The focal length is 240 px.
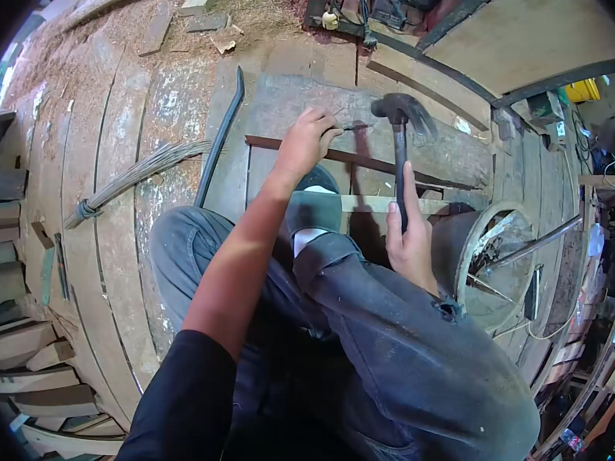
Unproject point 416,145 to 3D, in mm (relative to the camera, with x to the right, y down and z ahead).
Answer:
(218, -174, 419)

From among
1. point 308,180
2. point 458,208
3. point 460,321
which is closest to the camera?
point 460,321

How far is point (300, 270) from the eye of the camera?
39.3cm

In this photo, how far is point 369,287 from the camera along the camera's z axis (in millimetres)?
270

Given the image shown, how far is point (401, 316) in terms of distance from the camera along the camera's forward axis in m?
0.219

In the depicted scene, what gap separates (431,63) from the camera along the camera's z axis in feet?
1.389

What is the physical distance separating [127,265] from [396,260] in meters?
0.601

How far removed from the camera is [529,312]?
57.7 centimetres

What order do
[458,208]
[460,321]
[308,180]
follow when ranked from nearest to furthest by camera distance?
1. [460,321]
2. [308,180]
3. [458,208]

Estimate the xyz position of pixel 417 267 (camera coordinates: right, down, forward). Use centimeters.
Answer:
(14.9, 5.0, 29.6)

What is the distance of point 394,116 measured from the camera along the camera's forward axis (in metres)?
0.256

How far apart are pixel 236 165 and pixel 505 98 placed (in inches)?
29.73

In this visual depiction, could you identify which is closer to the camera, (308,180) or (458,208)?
(308,180)

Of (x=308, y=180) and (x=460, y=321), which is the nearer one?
(x=460, y=321)

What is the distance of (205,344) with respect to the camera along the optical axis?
195 mm

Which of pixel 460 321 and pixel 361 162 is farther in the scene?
pixel 361 162

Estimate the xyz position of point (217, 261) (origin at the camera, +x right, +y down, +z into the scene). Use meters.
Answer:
(-0.101, 0.034, 0.252)

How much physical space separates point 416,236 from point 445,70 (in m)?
0.490

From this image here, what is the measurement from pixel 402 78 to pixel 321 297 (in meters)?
0.530

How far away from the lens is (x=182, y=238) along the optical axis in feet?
1.083

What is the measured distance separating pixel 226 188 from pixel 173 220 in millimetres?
161

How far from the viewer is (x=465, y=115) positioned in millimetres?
486

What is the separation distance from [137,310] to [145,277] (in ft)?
0.347
